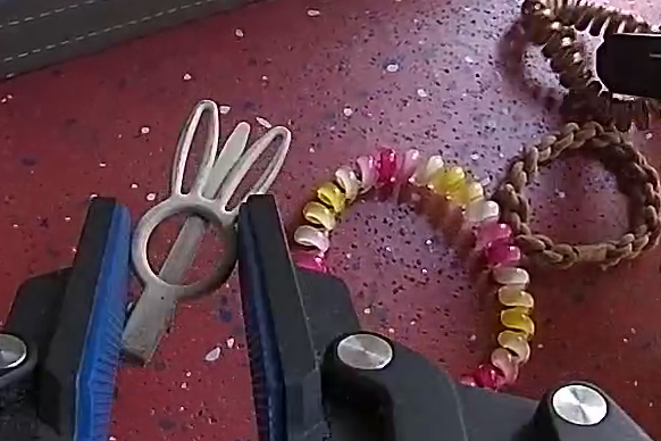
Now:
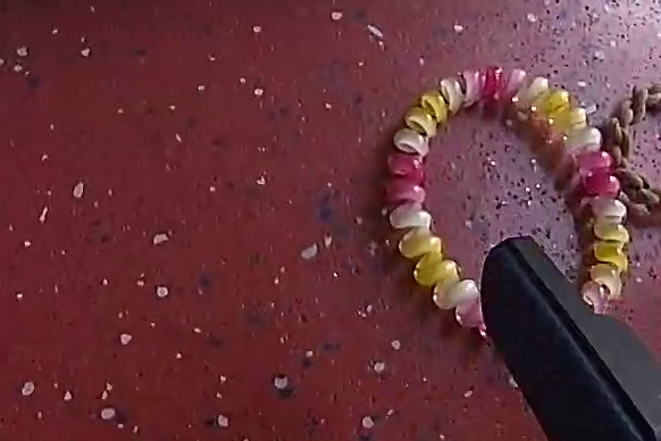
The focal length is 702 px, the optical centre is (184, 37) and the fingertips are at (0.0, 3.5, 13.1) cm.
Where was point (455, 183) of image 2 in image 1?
[352, 273]
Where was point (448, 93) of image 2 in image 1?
[343, 183]
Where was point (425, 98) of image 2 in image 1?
[321, 191]
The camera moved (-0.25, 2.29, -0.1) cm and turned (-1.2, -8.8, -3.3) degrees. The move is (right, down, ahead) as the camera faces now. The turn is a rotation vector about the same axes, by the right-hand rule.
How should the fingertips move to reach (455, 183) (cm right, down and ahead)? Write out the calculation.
Match in image 1: (352, 273)
Lens distortion: large, but it has little effect on this depth
With the camera's turn undone = (352, 273) rotated by (1.2, 8.8, 3.3) degrees = (455, 281)
Disparity in y = 281 - 183 = 98 px
Pixels from centre = 281 - 37 = 244 px
Depth = (focal length * move down - pixels from centre * move ahead) / disparity = (702 * 2.29 - 244 * (-0.1)) / 98 = (1607.58 - (-24.4)) / 98 = 1631.98 / 98 = 16.7 cm
Right of the camera ~ 6.9 cm
Down from the camera ~ 3.7 cm
Offset = (right, down, depth) - fingertips = (6.9, 3.7, 16.7) - (0.0, 3.5, 13.1) = (6.9, 0.2, 3.6) cm
If I closed now, would that point be between the fingertips? no
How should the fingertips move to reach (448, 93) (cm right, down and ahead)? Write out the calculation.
Match in image 1: (343, 183)
Lens distortion: large, but it has little effect on this depth
With the camera's turn undone = (343, 183) rotated by (1.2, 8.8, 3.3) degrees = (452, 187)
Disparity in y = 187 - 93 = 94 px
Pixels from centre = 187 - 37 = 150 px
Depth = (focal length * move down - pixels from centre * move ahead) / disparity = (702 * 2.29 - 150 * (-0.1)) / 94 = (1607.58 - (-15)) / 94 = 1622.58 / 94 = 17.3 cm
Right of the camera ~ 6.8 cm
Down from the camera ~ 1.5 cm
Offset = (right, down, depth) - fingertips = (6.8, 1.5, 17.3) - (0.0, 3.5, 13.1) = (6.8, -2.0, 4.2) cm
If I closed now, would that point be between the fingertips? no
